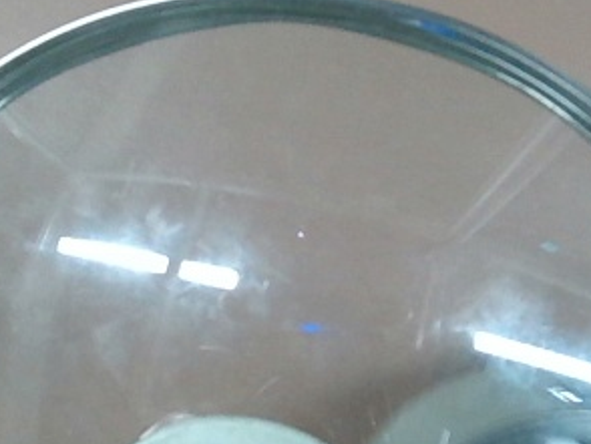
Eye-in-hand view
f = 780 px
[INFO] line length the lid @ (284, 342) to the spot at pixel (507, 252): 0.133 meters
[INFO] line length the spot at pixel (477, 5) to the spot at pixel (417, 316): 0.214 meters
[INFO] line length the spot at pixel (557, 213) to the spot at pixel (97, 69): 0.251 meters
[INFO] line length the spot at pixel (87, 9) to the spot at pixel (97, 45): 0.376 meters
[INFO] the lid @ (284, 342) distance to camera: 0.435 meters
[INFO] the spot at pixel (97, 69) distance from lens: 0.382 meters
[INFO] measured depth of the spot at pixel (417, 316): 0.434 meters
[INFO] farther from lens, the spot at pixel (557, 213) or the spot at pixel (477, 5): the spot at pixel (477, 5)
